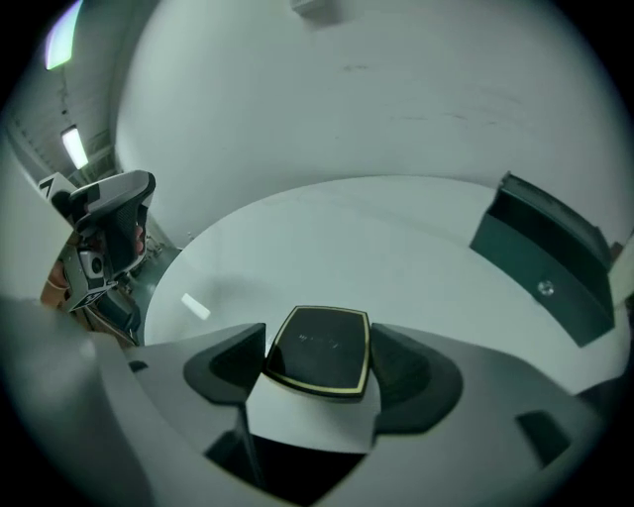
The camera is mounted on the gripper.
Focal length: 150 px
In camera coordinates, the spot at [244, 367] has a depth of 6 cm.
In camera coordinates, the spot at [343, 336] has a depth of 9 cm.
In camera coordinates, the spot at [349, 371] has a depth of 7 cm.
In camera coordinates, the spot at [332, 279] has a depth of 18 cm.
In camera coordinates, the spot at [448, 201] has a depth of 25 cm.
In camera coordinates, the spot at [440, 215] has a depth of 22 cm.
